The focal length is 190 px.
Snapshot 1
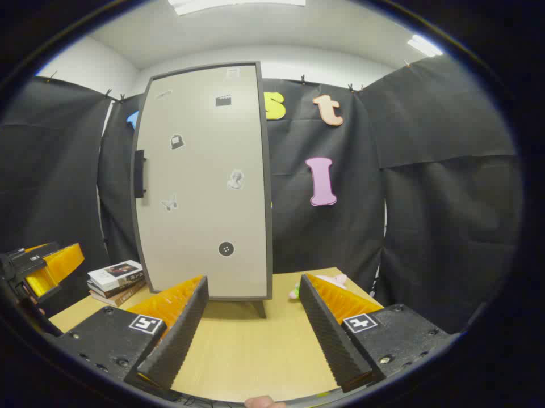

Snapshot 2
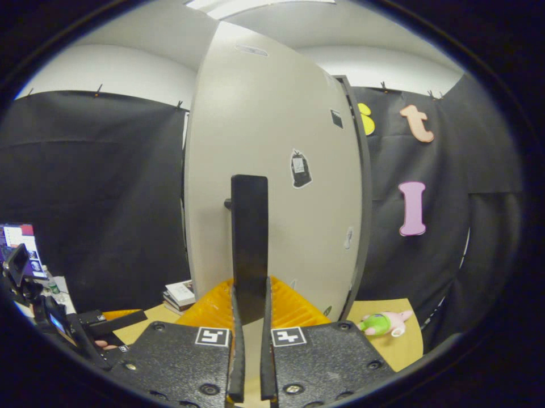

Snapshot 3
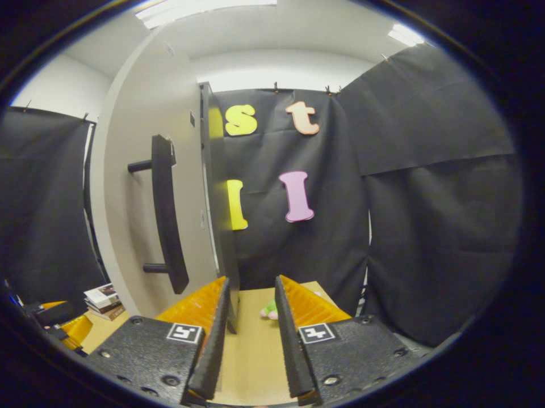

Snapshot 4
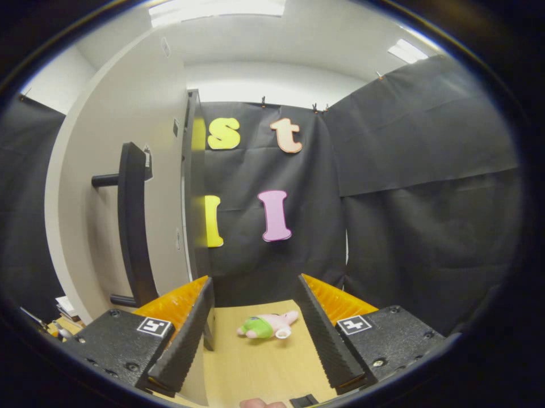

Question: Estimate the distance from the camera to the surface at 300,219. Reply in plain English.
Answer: 1027 mm from the camera.

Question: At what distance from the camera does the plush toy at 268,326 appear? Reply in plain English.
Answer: The depth is 538 mm.

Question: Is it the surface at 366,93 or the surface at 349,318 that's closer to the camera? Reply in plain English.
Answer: Going with the surface at 349,318.

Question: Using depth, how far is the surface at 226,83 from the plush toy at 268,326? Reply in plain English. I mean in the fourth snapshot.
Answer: Estimated: 1681 mm.

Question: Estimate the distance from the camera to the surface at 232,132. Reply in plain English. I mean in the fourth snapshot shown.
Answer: Maybe 1025 mm.

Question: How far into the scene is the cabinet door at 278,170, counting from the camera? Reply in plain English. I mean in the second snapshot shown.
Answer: The camera is 160 mm from the cabinet door at 278,170.

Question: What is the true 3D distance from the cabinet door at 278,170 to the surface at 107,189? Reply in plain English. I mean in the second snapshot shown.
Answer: It's about 545 mm.

